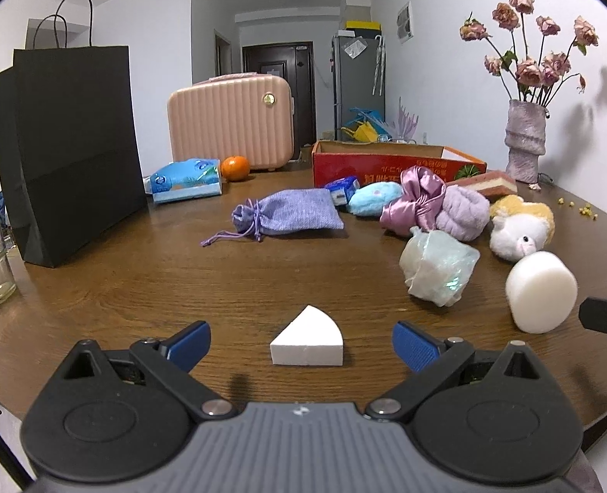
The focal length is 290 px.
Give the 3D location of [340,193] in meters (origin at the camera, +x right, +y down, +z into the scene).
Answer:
(0.051, -0.074, 0.393)

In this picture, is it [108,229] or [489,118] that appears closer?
[108,229]

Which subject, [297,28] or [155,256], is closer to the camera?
[155,256]

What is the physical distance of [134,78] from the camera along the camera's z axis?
2.251 meters

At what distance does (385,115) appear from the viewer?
284.6cm

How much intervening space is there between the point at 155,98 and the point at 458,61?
268.8 cm

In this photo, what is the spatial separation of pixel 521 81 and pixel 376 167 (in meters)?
0.489

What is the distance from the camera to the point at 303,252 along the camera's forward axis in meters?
0.307

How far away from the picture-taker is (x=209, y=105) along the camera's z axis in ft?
1.943

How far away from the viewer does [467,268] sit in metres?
0.188

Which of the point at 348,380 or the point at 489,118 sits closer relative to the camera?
the point at 348,380

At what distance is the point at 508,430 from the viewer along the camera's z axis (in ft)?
0.132

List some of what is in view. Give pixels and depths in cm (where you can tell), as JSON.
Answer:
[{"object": "red cardboard box", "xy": [397, 165]}, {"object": "lilac drawstring pouch", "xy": [287, 216], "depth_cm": 33.8}, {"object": "light-blue plush", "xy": [375, 197], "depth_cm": 36.7}, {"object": "white wedge sponge", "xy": [307, 340], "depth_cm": 16.4}, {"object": "wooden table", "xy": [157, 272], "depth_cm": 27.9}]

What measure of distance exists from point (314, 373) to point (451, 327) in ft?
0.360

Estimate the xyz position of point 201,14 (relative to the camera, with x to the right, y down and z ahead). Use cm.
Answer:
(-110.7, -256.2, 224.8)

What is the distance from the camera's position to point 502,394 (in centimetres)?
5.3

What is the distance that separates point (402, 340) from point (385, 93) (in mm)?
3298

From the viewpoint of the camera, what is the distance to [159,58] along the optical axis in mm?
2183
